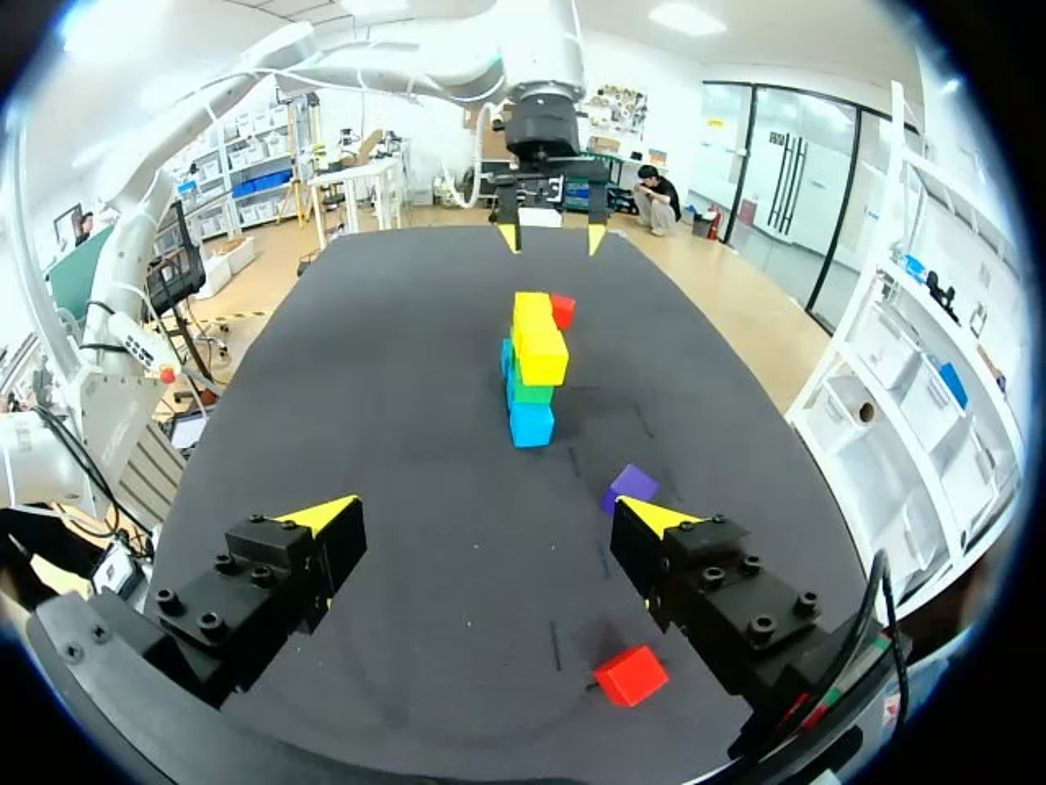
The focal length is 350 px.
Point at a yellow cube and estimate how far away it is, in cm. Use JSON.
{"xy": [543, 347], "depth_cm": 24.8}
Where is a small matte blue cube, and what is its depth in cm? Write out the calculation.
Pixel: (531, 421)
Edge pixels: (510, 426), (553, 426)
Apparent size = 553 − 510 = 43 px
True size ≈ 3.5 cm
Depth = focal length × true size / apparent size = 350 × 3.5 / 43 = 28.5 cm
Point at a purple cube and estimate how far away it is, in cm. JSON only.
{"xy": [633, 483], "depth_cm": 23.2}
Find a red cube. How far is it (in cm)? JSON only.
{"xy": [561, 303], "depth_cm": 41.8}
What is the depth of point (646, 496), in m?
0.222
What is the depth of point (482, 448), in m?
0.289
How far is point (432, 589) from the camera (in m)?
0.197
